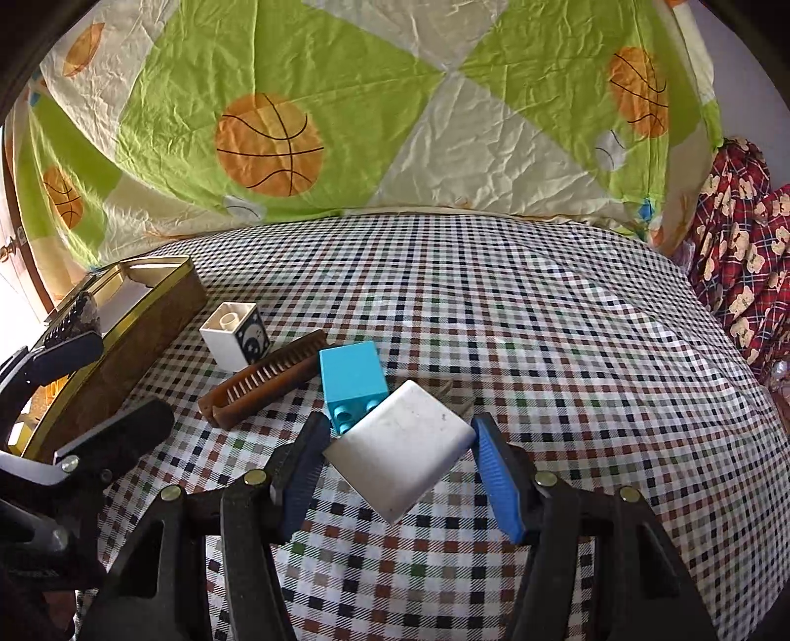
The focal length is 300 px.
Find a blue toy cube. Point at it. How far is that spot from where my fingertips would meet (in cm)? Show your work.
Where the fingertips would meet: pixel (401, 423), depth ≈ 12.9 cm
Blue toy cube: pixel (352, 374), depth ≈ 15.2 cm
Ahead = object depth − fingertip depth = 15.2 − 12.9 = 2.3 cm
Right of the fingertips ≈ -2.5 cm
Down from the fingertips ≈ -1.9 cm
Distance = √(ahead² + right² + down²) = √(2.3² + (-2.5)² + (-1.9)²) = 3.9 cm
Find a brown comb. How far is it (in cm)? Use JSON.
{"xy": [289, 366], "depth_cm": 18.2}
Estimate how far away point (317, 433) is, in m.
0.104
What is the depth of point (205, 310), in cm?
25.7
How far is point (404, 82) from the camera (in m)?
0.267
